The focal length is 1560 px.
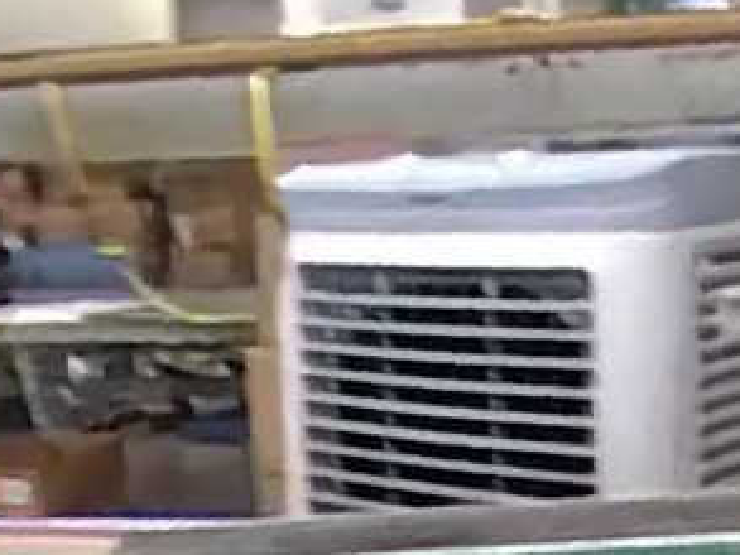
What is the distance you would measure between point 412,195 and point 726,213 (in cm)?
32.8

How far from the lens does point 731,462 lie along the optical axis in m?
1.61

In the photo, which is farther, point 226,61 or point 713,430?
point 713,430

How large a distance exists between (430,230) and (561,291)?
0.543 feet

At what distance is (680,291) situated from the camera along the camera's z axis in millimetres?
1560

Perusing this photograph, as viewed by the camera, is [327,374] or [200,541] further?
[327,374]

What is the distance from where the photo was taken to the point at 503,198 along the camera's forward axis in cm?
159.9

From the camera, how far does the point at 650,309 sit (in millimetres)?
1552

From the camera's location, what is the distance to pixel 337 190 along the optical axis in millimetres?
1767

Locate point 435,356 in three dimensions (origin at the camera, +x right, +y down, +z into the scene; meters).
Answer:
(0.073, 0.088, 1.726)

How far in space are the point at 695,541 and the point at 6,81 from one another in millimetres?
527

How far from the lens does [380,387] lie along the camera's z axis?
5.912ft

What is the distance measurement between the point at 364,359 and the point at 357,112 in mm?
1030

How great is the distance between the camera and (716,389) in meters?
1.59

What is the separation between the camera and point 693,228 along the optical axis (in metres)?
1.55

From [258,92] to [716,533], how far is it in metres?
0.46

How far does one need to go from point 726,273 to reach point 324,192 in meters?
0.47

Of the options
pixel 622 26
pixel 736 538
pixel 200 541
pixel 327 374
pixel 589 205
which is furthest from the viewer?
pixel 327 374

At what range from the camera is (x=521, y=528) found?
42.50 inches

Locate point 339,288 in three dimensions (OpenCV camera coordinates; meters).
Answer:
(-0.035, 0.013, 1.824)

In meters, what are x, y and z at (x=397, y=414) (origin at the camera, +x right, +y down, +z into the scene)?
(0.032, 0.159, 1.808)

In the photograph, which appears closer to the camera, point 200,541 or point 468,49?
point 468,49

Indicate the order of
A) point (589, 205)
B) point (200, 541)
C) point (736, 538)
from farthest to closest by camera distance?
point (589, 205), point (200, 541), point (736, 538)
